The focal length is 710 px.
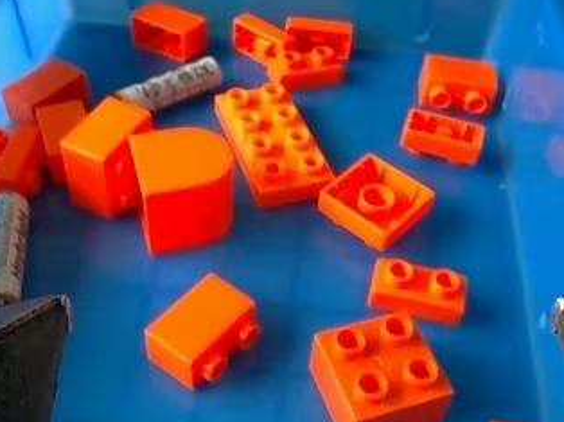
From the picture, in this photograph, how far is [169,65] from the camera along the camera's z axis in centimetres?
33.0

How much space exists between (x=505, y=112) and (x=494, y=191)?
41mm

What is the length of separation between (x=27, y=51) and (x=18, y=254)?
118 millimetres

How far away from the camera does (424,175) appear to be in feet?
0.927

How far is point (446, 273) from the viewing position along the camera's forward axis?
0.232 meters

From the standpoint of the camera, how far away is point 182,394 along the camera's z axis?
0.209m

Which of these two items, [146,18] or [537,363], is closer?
[537,363]

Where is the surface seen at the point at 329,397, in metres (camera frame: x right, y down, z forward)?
(0.014, 0.054, 0.203)

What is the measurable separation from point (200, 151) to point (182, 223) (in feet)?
0.083

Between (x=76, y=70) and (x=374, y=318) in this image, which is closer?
(x=374, y=318)

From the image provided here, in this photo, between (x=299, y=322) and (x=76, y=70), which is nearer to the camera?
(x=299, y=322)

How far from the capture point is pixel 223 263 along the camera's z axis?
0.808 ft

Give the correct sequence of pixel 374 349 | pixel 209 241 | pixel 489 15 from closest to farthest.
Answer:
pixel 374 349, pixel 209 241, pixel 489 15

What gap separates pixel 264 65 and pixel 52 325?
0.835 ft

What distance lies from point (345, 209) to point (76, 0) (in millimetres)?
182

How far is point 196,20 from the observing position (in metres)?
0.332

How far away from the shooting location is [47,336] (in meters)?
0.089

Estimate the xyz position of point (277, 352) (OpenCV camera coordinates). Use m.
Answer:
(-0.001, 0.045, 0.221)

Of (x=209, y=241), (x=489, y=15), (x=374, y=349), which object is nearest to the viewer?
(x=374, y=349)

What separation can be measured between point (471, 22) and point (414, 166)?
7.9 cm

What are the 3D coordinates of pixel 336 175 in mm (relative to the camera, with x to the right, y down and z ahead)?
(21, -14, 281)

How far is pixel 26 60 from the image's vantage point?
12.29 inches

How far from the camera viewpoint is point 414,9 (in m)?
0.319
